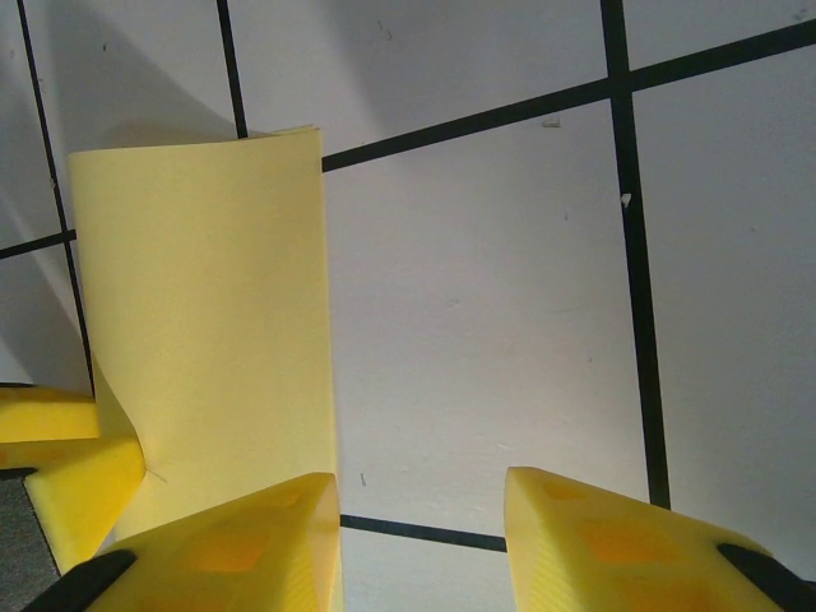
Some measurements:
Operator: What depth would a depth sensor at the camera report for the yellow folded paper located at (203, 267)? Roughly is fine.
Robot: approx. 16 centimetres
